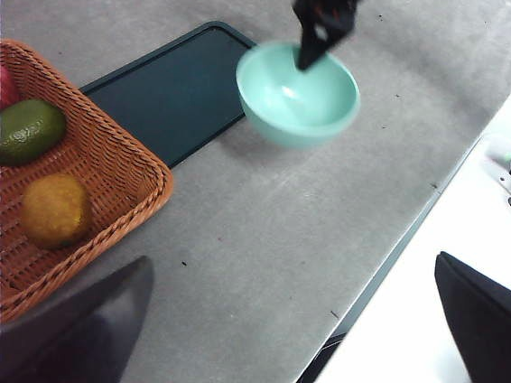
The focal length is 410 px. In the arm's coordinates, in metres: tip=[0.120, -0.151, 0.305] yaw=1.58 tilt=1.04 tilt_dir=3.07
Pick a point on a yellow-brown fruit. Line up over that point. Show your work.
Yellow-brown fruit: at (57, 210)
Spot straight below the gripper: below the picture
Error right in the picture ≈ -0.187 m
Error up in the picture ≈ 0.148 m
Picture right, in the arm's axes = (cos(yaw), sin(yaw)) = (cos(1.58), sin(1.58)) = (-0.009, 1.000)
Picture up, in the arm's axes = (-sin(yaw), cos(yaw)) = (-1.000, -0.009)
Move = error right × picture right + error up × picture up = -0.187 × (-0.009, 1.000) + 0.148 × (-1.000, -0.009) = (-0.146, -0.188) m
Goal = tip + move = (0.120, -0.151) + (-0.146, -0.188) = (-0.026, -0.339) m
Distance to move = √((-0.146)² + (-0.188)²) = 0.238 m
Lined up before the move (within 0.02 m)? 0.238 ≥ 0.02, so no
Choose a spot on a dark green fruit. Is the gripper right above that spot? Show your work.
Dark green fruit: at (29, 130)
Spot straight below the gripper: below the picture
Error right in the picture ≈ -0.240 m
Error up in the picture ≈ 0.233 m
Picture right, in the arm's axes = (cos(yaw), sin(yaw)) = (cos(1.58), sin(1.58)) = (-0.009, 1.000)
Picture up, in the arm's axes = (-sin(yaw), cos(yaw)) = (-1.000, -0.009)
Move = error right × picture right + error up × picture up = -0.240 × (-0.009, 1.000) + 0.233 × (-1.000, -0.009) = (-0.231, -0.242) m
Goal = tip + move = (0.120, -0.151) + (-0.231, -0.242) = (-0.111, -0.393) m
Distance to move = √((-0.231)² + (-0.242)²) = 0.335 m
Lined up (within 0.02 m)? 0.335 ≥ 0.02, so no
